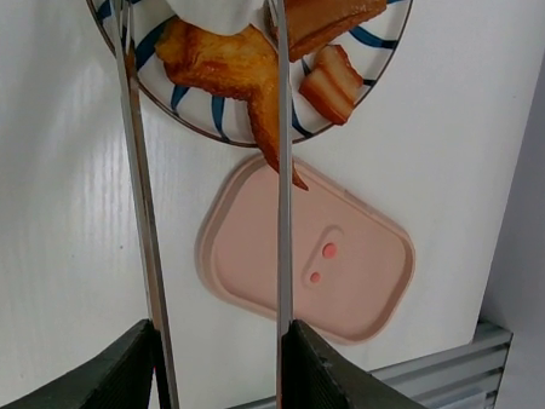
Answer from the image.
(1) What's the forward offset of the striped plate @ 219,119 from the fingertips along the tool axis (mm)? Use a full sentence.
Solution: Along the gripper's pointing direction, the striped plate @ 219,119 lies ahead of the fingertips by 147 millimetres.
(2) To get my fingers lined up with the lid @ 354,258, which way and how far do I move sideways (mm)? Use a full sentence.
Solution: Measured sideways from the fingers, the position of the lid @ 354,258 is 95 millimetres to the right.
(3) How far past the fingertips, in the pointing direction, is the lid @ 354,258 (mm)? Use a full sentence.
Solution: The lid @ 354,258 lies ahead of the gripper tips, along the gripper axis, by 147 millimetres.
(4) Are you pointing at the striped plate @ 219,119 closely enough that the miss is under 8.8 millimetres?
Solution: no
